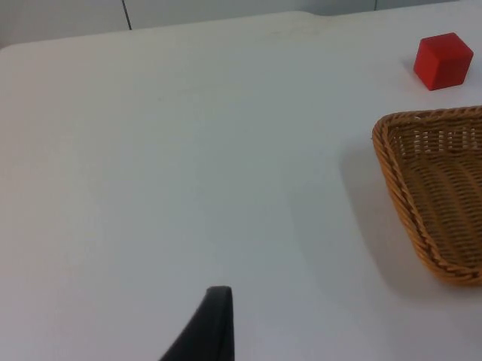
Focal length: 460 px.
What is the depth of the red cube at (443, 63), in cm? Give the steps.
Real span ≈ 6.9 cm
Endpoints: (438, 35), (448, 87)
Apparent span = √((448 − 438)² + (87 − 35)²) = 53 px
Depth = focal length × real span ÷ apparent span = 460 × 6.9 ÷ 53 = 59.9 cm
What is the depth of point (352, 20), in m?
0.733
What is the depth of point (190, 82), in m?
0.648
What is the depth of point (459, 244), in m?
0.445
